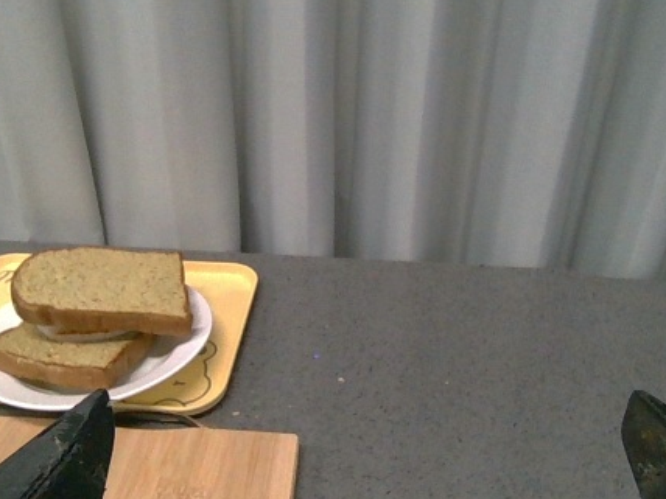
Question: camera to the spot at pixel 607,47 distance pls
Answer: 628 millimeters from the camera.

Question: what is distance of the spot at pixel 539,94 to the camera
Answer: That's 637 millimeters.

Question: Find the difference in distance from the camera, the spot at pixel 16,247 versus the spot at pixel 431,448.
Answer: Estimated 257 millimeters.

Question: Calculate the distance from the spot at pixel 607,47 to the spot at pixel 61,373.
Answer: About 587 millimeters.

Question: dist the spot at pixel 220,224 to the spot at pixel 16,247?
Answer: My estimate is 249 millimeters.

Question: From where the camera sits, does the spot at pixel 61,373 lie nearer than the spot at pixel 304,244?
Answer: Yes.

